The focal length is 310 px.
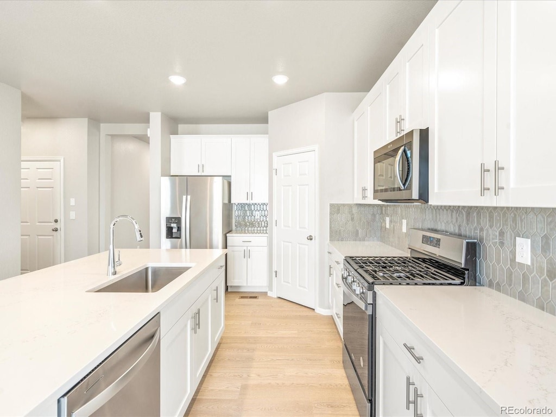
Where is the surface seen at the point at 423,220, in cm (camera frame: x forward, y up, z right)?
(249, -10, 116)

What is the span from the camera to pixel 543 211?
1.27m

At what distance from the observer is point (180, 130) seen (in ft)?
17.3

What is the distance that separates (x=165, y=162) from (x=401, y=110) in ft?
12.0

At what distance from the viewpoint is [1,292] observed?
1.50 metres

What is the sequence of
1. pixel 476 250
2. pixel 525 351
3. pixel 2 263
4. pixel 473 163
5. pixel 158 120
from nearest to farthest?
1. pixel 525 351
2. pixel 473 163
3. pixel 476 250
4. pixel 2 263
5. pixel 158 120

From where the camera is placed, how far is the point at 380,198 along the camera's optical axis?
2.31m

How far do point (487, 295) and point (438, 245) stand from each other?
570mm

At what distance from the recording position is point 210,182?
439 centimetres

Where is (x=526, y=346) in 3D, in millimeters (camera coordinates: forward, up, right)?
(969, -429, 776)

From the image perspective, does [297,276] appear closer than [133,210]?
Yes

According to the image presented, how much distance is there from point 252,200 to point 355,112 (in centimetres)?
202

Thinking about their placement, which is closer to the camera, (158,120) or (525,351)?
(525,351)

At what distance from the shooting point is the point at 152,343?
1.30 m

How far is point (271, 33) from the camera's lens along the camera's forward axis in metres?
2.42

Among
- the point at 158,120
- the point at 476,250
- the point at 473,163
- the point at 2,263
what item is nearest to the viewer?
the point at 473,163

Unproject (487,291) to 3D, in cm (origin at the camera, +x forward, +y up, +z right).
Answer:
(158, -42, 107)

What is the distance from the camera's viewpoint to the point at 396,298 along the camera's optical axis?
1452 mm

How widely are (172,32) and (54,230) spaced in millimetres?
4159

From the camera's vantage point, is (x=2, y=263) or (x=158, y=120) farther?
(x=158, y=120)

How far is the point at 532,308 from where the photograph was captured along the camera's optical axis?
1307mm

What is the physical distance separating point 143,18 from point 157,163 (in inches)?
99.6

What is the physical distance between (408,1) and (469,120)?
125 centimetres
